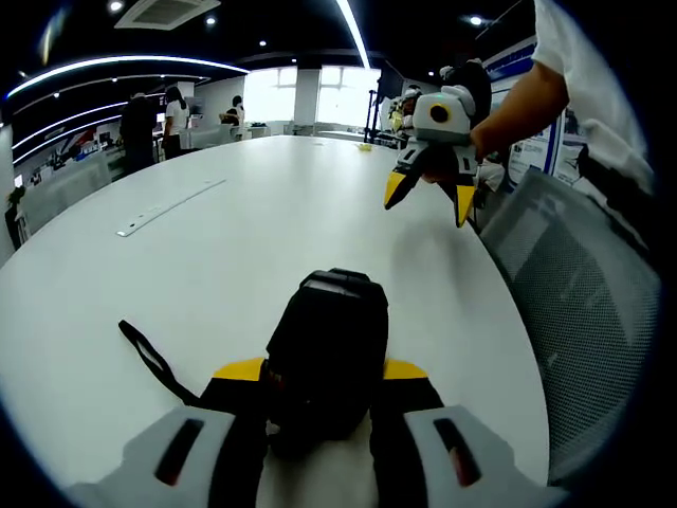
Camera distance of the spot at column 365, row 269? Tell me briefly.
The range from the camera to the spot at column 365, row 269 is 24 cm.
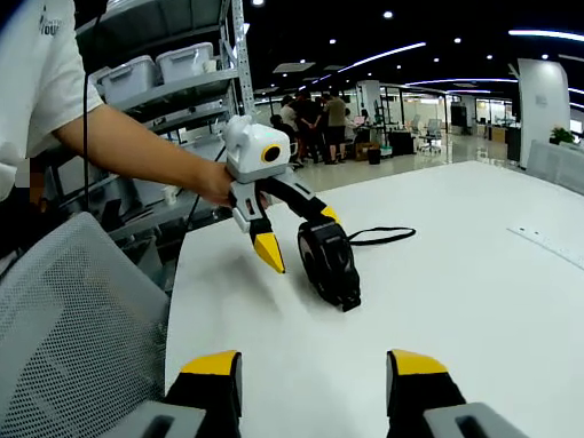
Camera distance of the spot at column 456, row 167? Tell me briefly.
The range from the camera to the spot at column 456, row 167 is 75 cm.
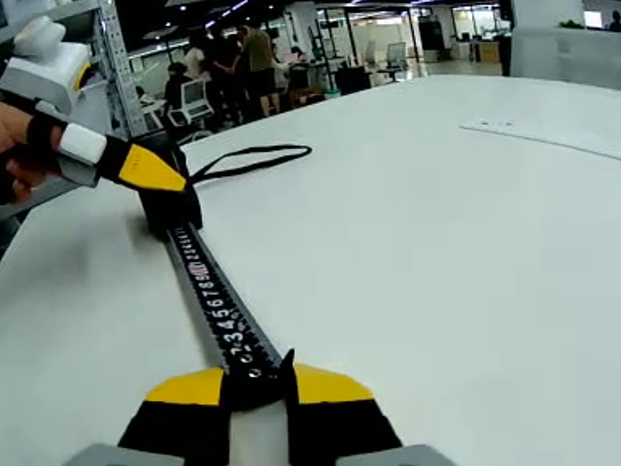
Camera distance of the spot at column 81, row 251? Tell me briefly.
The range from the camera to the spot at column 81, row 251 is 27 cm.
